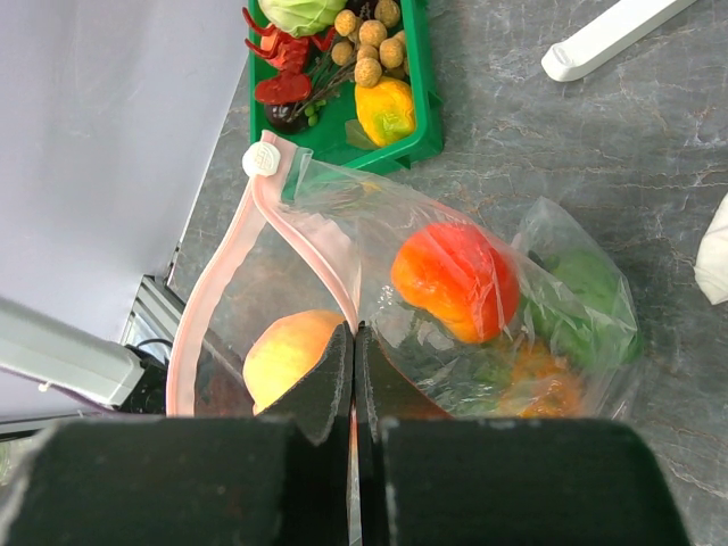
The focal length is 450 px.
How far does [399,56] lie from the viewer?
1.423 feet

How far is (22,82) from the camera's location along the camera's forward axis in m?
0.585

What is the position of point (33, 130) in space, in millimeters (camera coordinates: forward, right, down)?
(613, -457, -200)

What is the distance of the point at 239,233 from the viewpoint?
20.9 centimetres

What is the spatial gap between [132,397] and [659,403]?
51.6 cm

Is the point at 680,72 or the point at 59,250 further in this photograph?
the point at 59,250

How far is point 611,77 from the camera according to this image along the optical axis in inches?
14.53

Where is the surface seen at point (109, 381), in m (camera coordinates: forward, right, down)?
(0.491, -0.281, 0.120)

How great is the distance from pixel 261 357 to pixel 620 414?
273mm

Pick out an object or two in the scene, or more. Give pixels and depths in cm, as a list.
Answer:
- peach (289,358): 22.9 cm
- green pepper (587,291): 33.4 cm
- zipper (218,273): 21.6 cm
- red-orange fruit (454,279): 25.5 cm
- white slider (259,158): 19.9 cm

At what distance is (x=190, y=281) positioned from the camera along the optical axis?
0.724 meters

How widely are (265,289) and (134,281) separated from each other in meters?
0.687

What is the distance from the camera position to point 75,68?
0.617m

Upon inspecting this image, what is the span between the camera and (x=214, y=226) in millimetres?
699

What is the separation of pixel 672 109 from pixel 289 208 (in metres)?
0.322

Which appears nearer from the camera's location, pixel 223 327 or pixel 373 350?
pixel 373 350

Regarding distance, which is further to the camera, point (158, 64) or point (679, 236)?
point (158, 64)

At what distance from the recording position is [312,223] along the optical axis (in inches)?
7.51
